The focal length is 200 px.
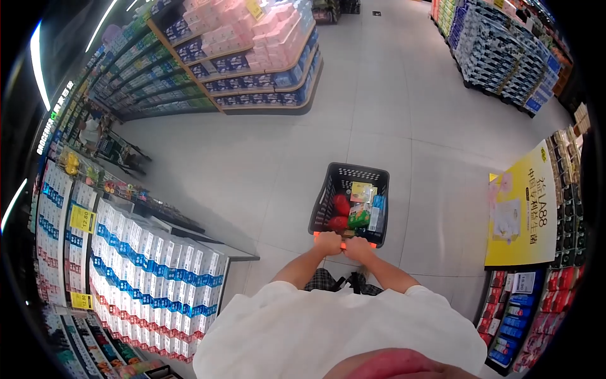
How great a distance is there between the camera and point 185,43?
1245 millimetres

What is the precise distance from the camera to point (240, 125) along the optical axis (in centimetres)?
208.6

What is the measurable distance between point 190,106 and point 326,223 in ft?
8.154

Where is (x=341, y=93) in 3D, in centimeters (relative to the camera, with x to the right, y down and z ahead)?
(47.5, -91.1, 193.8)

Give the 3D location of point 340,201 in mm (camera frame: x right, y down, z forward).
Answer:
(269, 144, 1219)

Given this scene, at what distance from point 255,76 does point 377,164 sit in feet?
4.384

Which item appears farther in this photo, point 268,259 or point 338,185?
point 268,259

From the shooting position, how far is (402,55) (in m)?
1.696

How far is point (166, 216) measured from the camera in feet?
4.243

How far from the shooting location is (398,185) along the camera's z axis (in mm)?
1482

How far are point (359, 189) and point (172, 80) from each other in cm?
239.0

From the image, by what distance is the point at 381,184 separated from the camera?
1.165 m

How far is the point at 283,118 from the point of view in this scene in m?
2.079

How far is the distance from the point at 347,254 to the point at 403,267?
0.928 metres

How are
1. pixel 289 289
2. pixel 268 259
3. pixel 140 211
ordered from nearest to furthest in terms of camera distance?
pixel 289 289 < pixel 140 211 < pixel 268 259

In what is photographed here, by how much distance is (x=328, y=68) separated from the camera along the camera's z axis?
2059 mm

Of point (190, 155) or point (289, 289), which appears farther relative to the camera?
point (190, 155)

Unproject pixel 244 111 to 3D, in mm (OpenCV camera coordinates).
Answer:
(-618, -784, 2136)

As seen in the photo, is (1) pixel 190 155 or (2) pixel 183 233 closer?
(2) pixel 183 233

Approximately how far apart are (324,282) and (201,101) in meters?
2.474

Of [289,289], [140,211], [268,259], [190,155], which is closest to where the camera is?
[289,289]

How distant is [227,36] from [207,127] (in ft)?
4.114

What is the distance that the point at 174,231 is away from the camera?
1.114m
